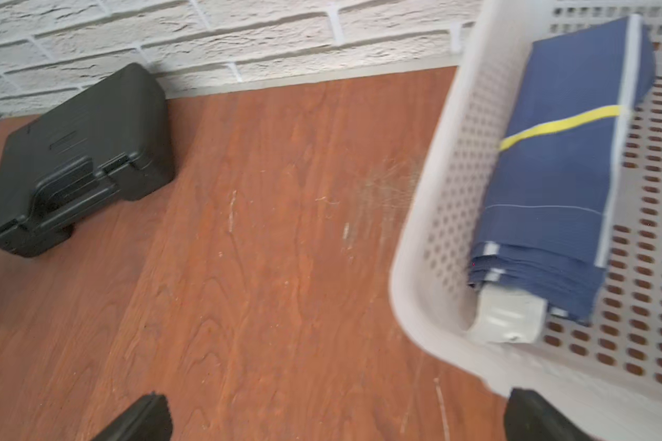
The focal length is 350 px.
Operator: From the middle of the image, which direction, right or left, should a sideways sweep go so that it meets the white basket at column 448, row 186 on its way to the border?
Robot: right
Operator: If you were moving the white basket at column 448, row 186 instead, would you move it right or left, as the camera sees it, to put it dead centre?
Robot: left
